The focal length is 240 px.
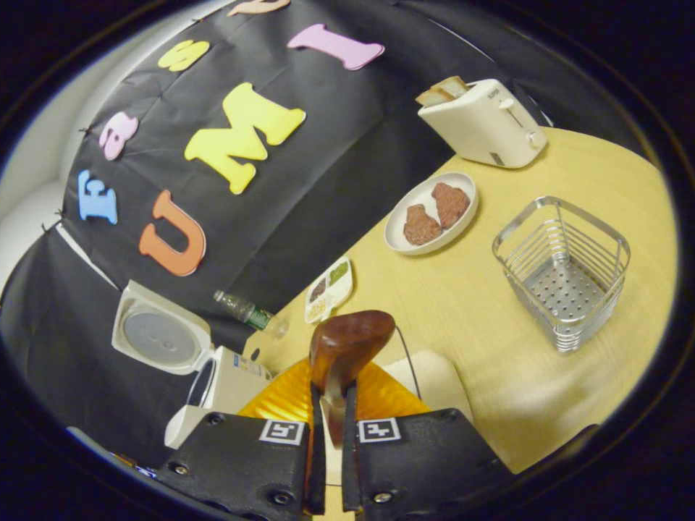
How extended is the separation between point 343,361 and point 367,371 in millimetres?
40

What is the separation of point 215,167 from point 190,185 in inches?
4.84

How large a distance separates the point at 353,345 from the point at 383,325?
1.5 cm

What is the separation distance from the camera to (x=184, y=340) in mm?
400

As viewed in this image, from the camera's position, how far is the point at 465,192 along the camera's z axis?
367mm

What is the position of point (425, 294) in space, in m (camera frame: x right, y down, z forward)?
(0.115, 0.055, 0.321)

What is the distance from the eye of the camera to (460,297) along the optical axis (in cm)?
26.9

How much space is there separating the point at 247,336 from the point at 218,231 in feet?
1.64

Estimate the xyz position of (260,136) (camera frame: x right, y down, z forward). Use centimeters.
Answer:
(-25.1, -42.5, 55.9)

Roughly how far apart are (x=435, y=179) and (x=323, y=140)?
33.9 cm

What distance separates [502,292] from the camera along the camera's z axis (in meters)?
0.22

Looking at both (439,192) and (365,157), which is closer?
(439,192)

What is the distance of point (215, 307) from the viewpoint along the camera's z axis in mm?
766

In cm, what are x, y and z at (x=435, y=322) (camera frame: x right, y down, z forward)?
(11.5, 8.9, 27.3)

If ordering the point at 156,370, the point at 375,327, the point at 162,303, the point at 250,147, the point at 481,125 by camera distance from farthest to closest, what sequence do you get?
the point at 156,370, the point at 250,147, the point at 162,303, the point at 481,125, the point at 375,327

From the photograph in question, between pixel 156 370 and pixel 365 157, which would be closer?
pixel 365 157

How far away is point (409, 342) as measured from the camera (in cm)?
28.1

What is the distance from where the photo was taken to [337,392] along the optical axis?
97 millimetres

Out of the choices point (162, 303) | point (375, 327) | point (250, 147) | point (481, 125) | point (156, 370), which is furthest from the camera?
point (156, 370)

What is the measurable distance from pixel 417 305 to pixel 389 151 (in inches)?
19.45

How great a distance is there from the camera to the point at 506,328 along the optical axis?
192 millimetres

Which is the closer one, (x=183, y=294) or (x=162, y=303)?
(x=162, y=303)

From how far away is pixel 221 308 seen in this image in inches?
30.52
